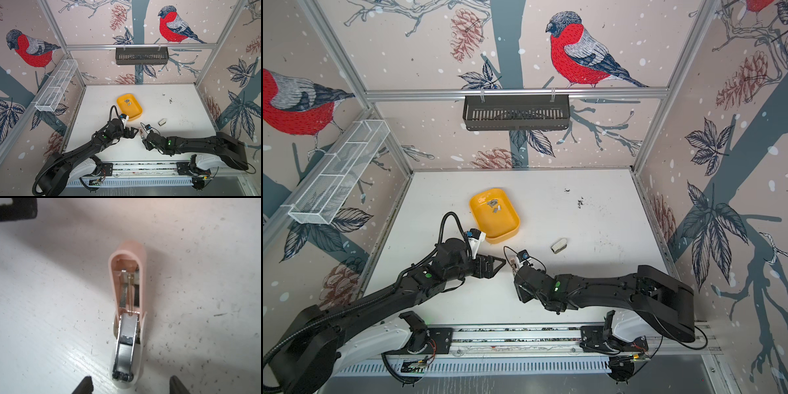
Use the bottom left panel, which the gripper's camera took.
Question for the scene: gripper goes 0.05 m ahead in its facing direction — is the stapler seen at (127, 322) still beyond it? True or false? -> False
